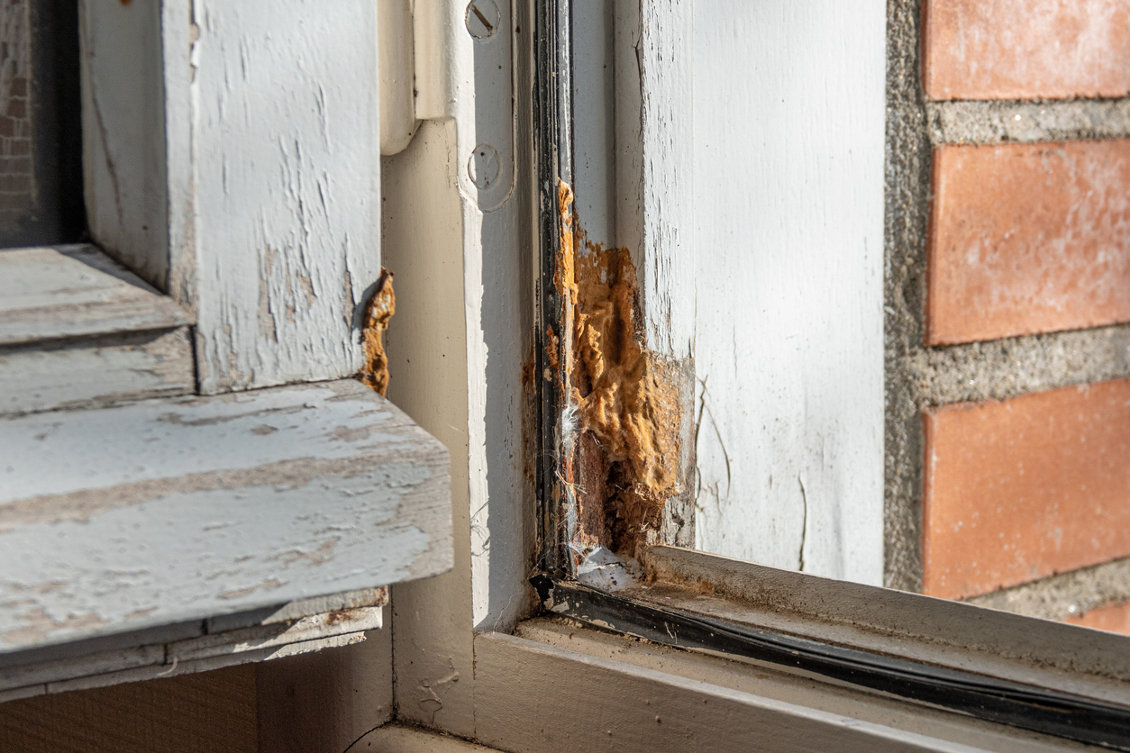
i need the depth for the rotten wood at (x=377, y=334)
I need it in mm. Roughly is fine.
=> About 530 millimeters.
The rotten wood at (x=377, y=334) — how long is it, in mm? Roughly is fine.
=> About 43 millimeters.
